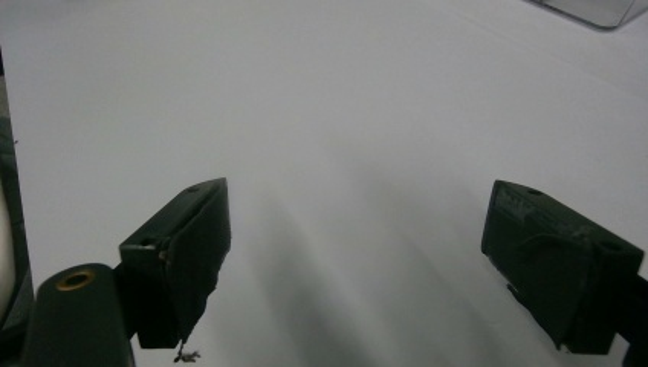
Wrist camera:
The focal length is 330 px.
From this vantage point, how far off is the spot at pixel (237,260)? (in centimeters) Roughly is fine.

13 centimeters.

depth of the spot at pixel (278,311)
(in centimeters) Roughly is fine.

It's roughly 12 centimeters from the lens.

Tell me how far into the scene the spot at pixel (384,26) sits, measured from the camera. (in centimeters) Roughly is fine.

Looks like 21 centimeters.

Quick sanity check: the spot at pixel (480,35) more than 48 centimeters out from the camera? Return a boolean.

false

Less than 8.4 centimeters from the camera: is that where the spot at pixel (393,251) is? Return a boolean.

false

